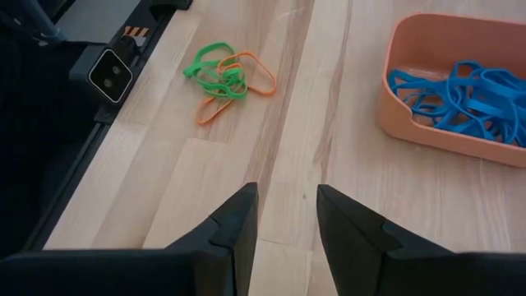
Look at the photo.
The left/right displacement of the orange basket at (x=437, y=40) relative to the tool tip is 14.5 cm to the right.
The approach depth from the fingertips to the orange basket at (x=437, y=40) is about 16.1 cm.
